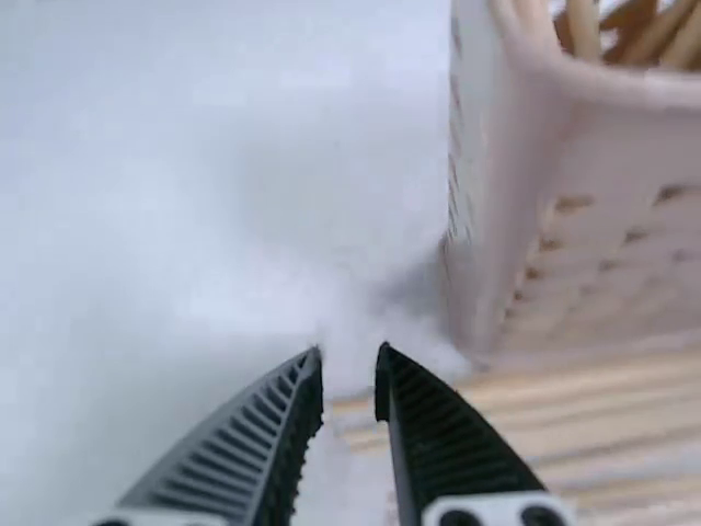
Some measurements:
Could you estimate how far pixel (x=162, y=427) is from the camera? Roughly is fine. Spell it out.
Two hundred fourteen millimetres
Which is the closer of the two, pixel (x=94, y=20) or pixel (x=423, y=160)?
Pixel (x=423, y=160)
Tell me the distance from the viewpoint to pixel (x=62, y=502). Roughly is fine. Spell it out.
Two hundred eight millimetres
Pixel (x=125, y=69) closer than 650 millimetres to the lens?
Yes
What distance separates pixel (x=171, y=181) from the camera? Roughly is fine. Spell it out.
Two hundred seventy-two millimetres
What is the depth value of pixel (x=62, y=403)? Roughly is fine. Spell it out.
Two hundred twenty-six millimetres
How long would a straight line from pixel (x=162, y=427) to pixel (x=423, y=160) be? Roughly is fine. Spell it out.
One hundred seventy-six millimetres
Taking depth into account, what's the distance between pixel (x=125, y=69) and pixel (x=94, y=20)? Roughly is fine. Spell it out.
Sixty-three millimetres
